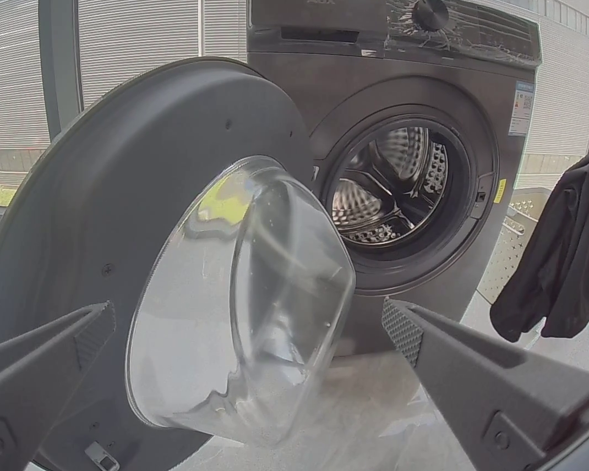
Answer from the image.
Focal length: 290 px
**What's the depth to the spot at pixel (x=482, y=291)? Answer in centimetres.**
101.0 cm

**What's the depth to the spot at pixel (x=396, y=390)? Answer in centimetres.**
71.9 cm

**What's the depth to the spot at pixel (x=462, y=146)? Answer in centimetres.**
51.2 cm

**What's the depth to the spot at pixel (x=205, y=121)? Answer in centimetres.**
17.3 cm

